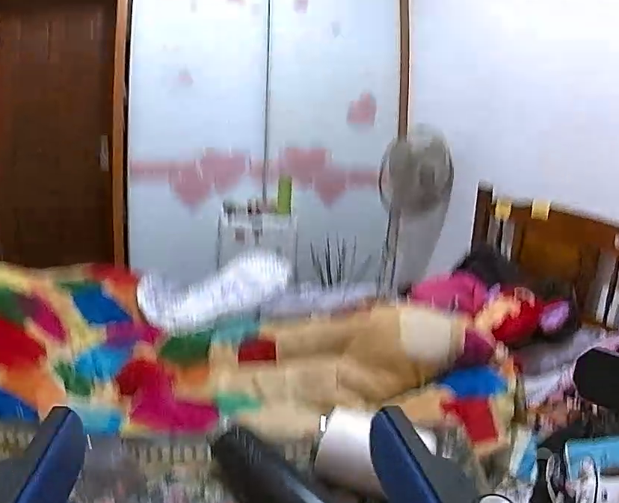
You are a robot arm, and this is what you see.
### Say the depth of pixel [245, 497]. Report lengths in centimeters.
Pixel [245, 497] has a depth from the camera of 46 cm.

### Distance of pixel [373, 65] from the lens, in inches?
The range from the camera to pixel [373, 65] is 94 in.

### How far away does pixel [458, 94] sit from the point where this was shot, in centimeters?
In camera coordinates, pixel [458, 94] has a depth of 203 cm.

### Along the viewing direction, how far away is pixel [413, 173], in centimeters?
Pixel [413, 173] sits 200 cm from the camera.

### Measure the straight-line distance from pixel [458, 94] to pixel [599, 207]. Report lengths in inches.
As the crow flies, pixel [458, 94] to pixel [599, 207] is 38 in.

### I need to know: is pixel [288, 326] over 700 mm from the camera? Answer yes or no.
Yes.

